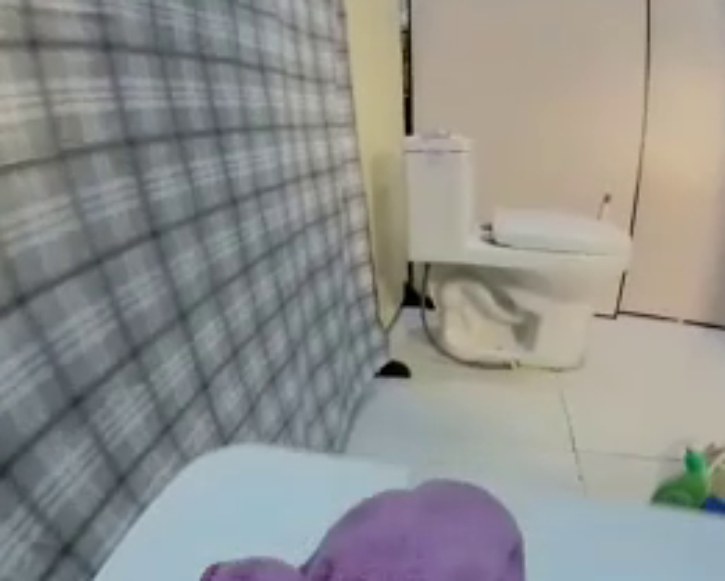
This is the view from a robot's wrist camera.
- please estimate depth for point (x=476, y=529)
In centimeters, please.
- 8.8cm.
- Say the depth of point (x=34, y=398). In centimeters, please.
- 24.0cm.
- Point (x=656, y=443) is it farther from camera than point (x=290, y=132)?
- Yes.
